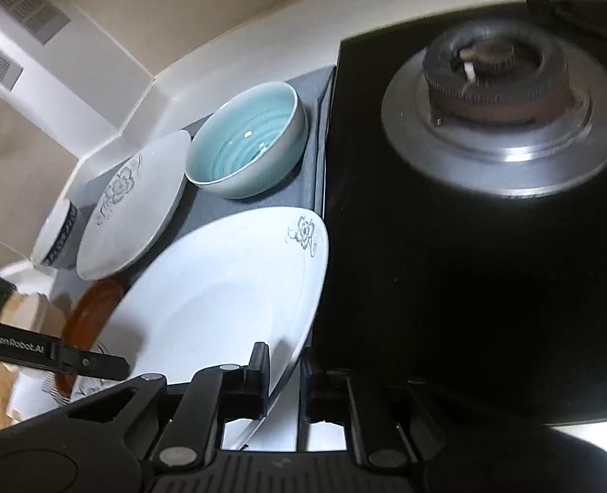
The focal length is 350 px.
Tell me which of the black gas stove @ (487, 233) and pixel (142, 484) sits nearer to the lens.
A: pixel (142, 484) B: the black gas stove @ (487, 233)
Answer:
A: pixel (142, 484)
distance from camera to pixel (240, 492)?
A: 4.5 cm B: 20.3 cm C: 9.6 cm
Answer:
A: 4.5 cm
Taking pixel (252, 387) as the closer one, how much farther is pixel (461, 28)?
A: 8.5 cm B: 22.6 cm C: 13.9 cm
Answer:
C: 13.9 cm
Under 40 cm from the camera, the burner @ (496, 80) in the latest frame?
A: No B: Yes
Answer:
B: Yes
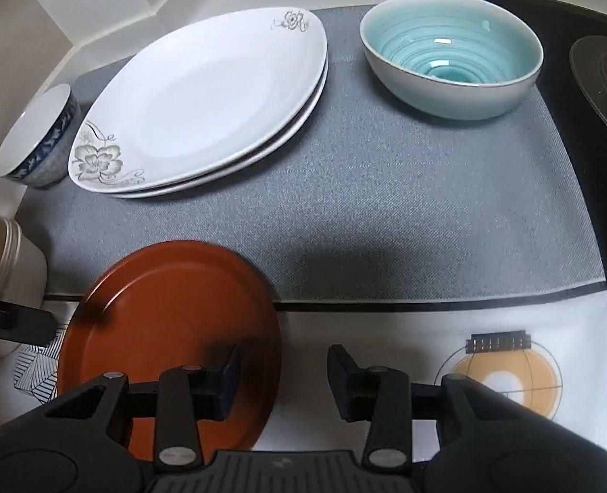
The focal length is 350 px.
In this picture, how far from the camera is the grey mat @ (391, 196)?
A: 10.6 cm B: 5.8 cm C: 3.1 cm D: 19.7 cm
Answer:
D: 19.7 cm
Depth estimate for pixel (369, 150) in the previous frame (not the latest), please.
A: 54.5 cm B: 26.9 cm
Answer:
B: 26.9 cm
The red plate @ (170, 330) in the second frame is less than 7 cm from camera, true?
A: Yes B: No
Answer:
B: No
